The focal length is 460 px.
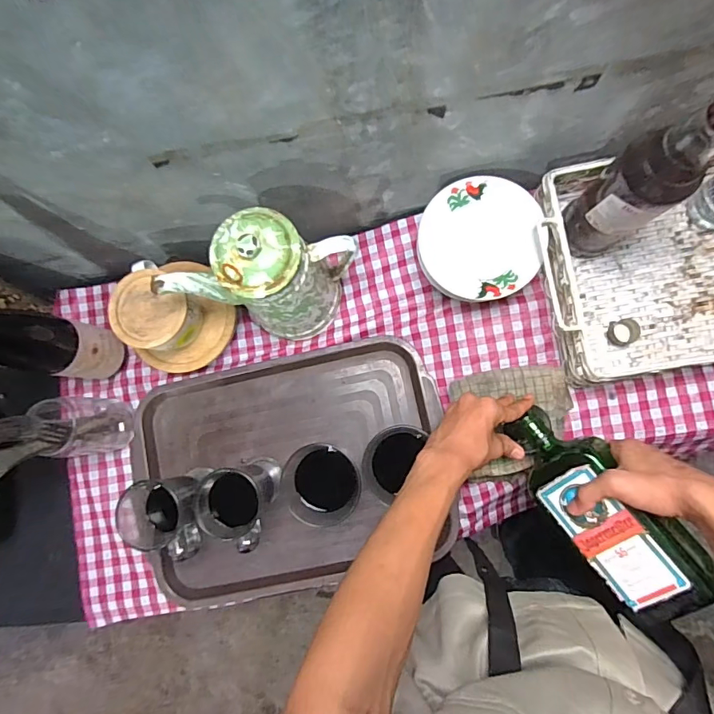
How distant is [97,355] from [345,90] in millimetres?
464

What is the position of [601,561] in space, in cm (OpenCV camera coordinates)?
(24.6, 20.5, 46.1)

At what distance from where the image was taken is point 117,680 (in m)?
1.23

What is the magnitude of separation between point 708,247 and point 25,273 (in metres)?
0.91

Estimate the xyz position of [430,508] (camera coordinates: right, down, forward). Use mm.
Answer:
(64, 132, 398)

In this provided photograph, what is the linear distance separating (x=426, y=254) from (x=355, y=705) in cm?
44.6

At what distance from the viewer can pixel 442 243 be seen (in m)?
0.56

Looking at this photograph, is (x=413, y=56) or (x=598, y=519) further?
(x=598, y=519)

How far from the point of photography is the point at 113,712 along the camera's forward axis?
1.23 m

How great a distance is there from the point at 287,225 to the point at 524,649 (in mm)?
452

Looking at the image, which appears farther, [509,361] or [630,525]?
[509,361]

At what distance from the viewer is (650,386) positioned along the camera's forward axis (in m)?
0.57

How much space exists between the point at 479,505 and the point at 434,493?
0.778 ft

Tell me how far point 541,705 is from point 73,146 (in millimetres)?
581

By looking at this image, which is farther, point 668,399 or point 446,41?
point 668,399

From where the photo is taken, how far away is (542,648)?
386 mm

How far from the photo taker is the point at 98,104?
37.4cm

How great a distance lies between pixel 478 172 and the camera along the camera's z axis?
56.8 cm

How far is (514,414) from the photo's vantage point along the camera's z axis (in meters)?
0.51

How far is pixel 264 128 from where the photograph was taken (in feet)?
1.43

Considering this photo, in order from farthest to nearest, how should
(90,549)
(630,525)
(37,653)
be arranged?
(37,653) > (90,549) > (630,525)

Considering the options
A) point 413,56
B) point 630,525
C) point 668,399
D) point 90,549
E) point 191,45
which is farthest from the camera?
point 90,549

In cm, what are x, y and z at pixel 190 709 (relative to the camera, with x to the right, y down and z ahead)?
(-44.1, 93.3, 121.1)
